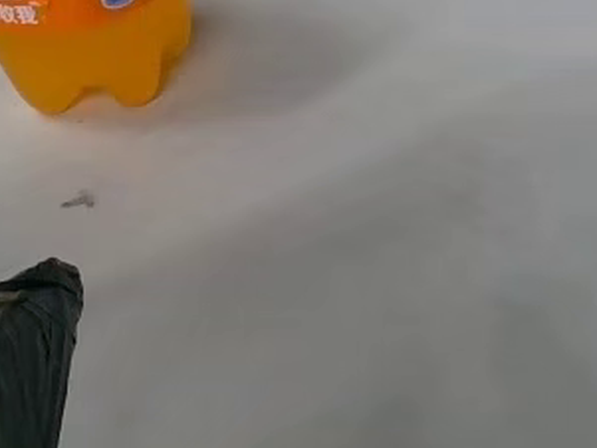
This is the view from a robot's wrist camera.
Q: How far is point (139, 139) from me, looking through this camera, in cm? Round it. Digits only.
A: 21
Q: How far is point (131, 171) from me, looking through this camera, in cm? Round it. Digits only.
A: 21
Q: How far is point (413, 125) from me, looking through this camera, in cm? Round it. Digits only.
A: 21
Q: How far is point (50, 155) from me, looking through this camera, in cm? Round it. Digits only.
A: 21
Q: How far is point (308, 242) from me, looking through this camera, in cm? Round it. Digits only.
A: 18
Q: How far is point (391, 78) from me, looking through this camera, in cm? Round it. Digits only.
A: 22
